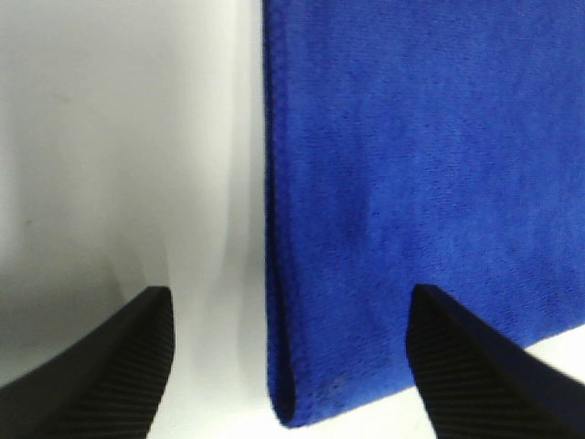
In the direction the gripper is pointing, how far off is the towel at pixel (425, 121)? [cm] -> 6.2 cm
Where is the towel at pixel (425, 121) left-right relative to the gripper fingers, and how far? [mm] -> right 50 mm
